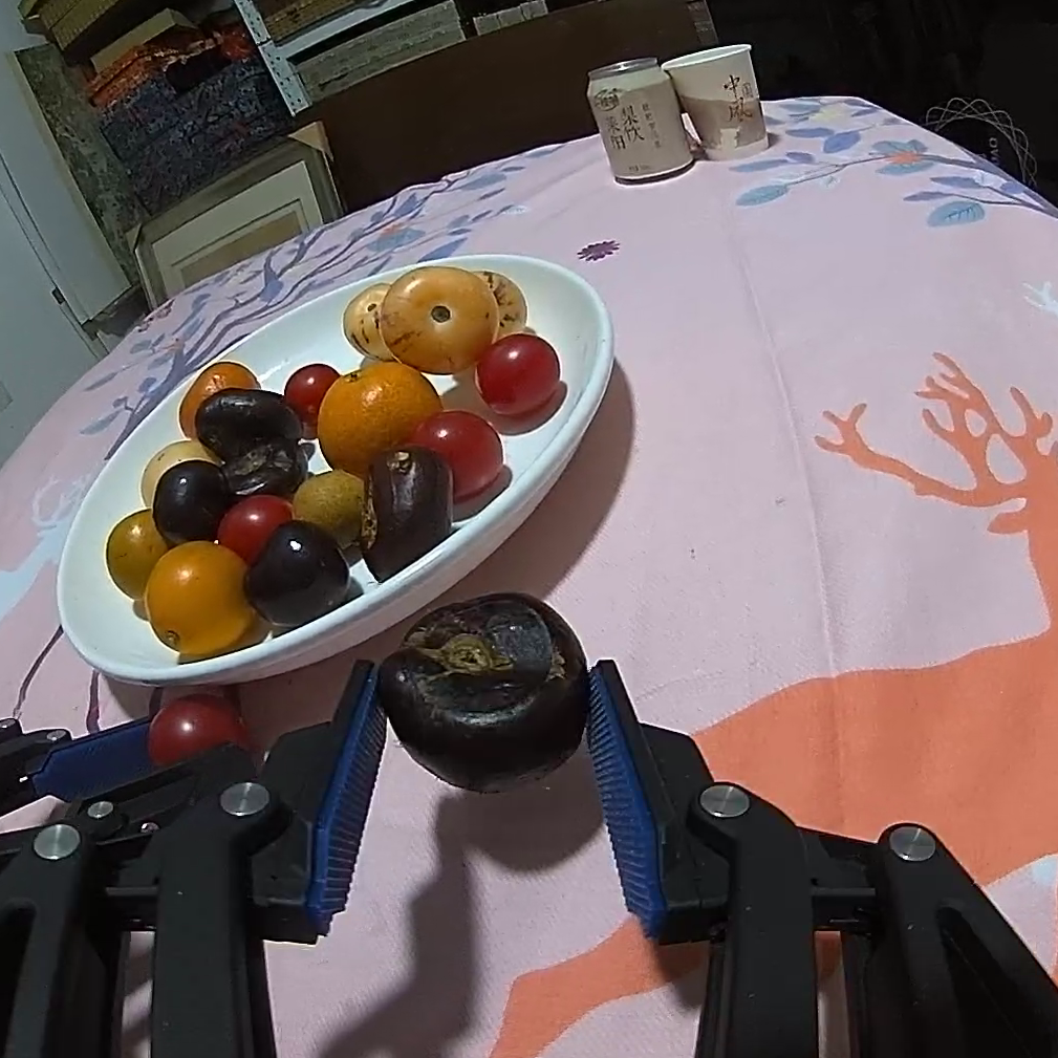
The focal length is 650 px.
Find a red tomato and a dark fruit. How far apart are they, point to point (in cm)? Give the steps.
Red tomato: pixel (521, 366), depth ≈ 22.5 cm
Dark fruit: pixel (486, 683), depth ≈ 11.2 cm
Difference in the image plane ≈ 8.4 cm
Depth difference = 22.5 − 11.2 = 11.3 cm
Total distance = √(difference in the image plane² + depth difference²) = √(8.4² + 11.3²) = 14.1 cm
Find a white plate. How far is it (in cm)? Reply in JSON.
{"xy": [95, 617], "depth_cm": 22.1}
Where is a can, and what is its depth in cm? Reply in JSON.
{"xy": [631, 96], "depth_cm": 38.3}
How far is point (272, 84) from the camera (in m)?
1.240
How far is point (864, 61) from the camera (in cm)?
84.7
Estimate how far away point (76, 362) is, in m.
1.387
